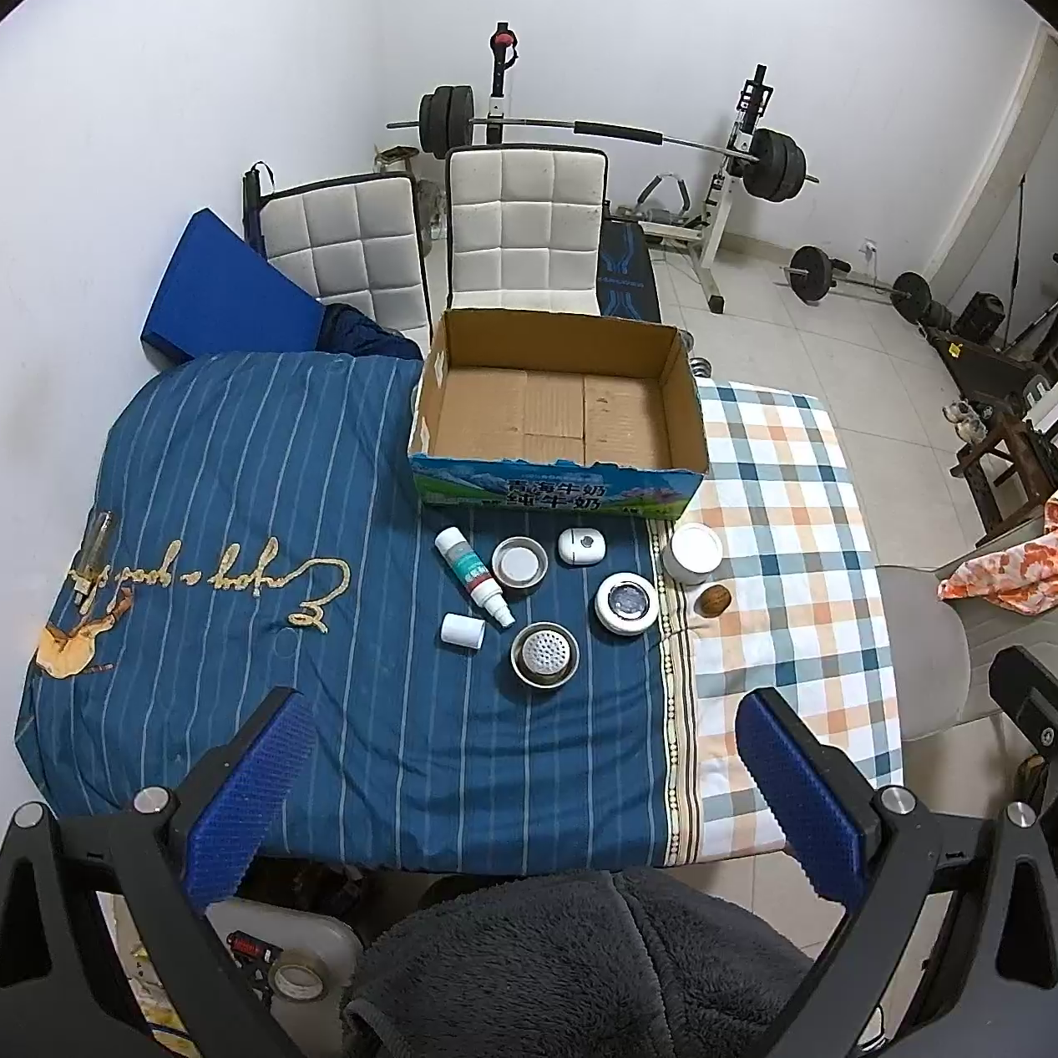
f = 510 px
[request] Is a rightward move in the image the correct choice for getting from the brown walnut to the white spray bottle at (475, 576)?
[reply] no
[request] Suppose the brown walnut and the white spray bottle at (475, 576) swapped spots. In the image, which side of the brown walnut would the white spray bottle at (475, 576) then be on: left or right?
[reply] right
